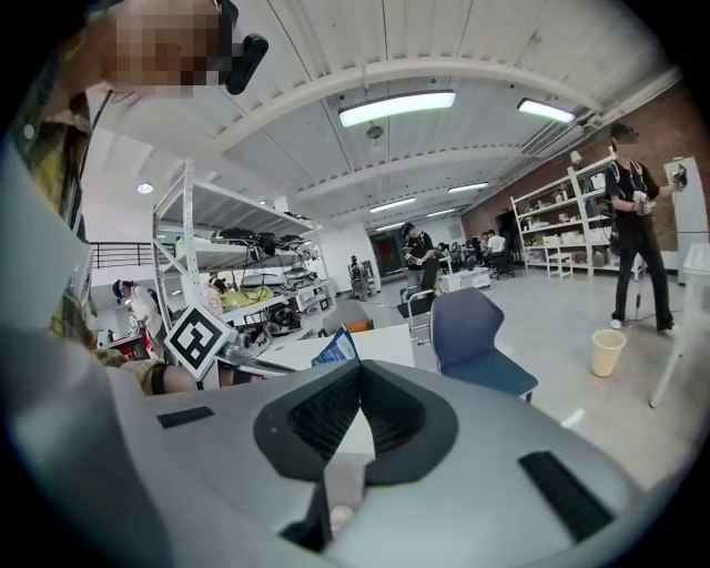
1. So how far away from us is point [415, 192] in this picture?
457 cm
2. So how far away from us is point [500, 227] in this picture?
409 cm
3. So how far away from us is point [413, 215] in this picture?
515 cm
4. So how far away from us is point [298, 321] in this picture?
152 cm
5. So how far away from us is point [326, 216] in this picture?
492 cm
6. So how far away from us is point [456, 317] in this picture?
85 cm
